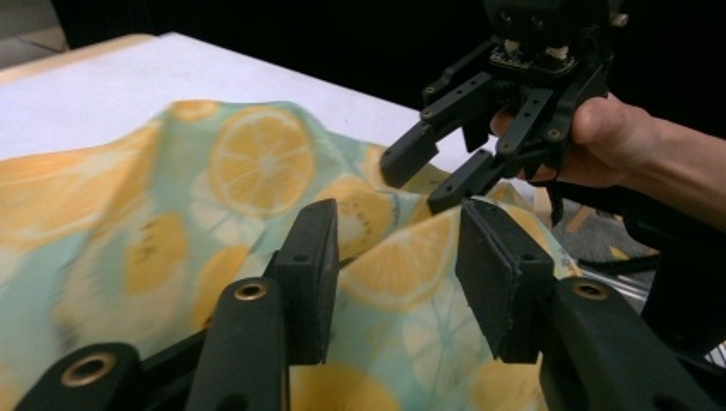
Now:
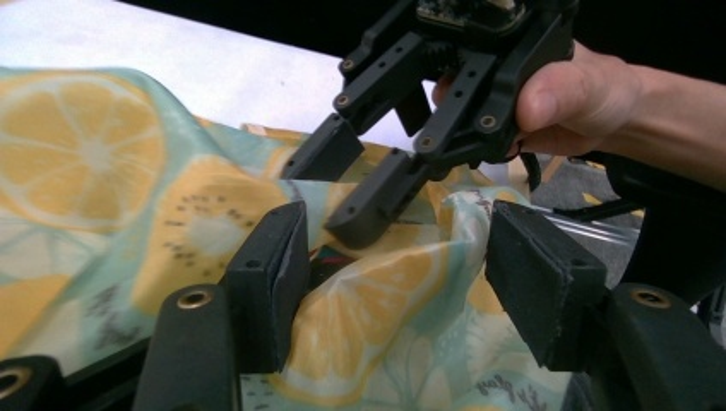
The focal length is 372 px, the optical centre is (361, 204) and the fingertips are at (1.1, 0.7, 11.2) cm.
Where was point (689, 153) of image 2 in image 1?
[700, 196]
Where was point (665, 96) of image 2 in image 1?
[680, 145]
